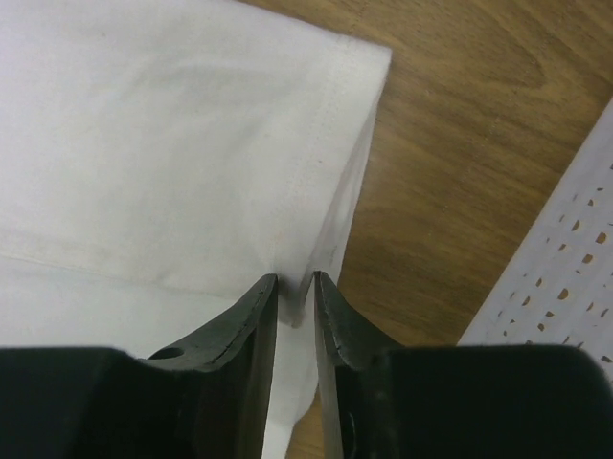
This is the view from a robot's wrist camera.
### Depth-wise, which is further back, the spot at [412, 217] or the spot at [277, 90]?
the spot at [412, 217]

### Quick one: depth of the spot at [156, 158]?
about 13.7 centimeters

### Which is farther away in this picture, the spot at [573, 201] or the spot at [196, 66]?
the spot at [573, 201]

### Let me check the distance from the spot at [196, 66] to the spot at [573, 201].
about 15.7 centimeters

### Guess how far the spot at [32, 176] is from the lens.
about 13.6 centimeters

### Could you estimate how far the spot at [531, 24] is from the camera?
about 14.2 centimeters

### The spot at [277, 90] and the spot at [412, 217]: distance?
about 7.6 centimeters

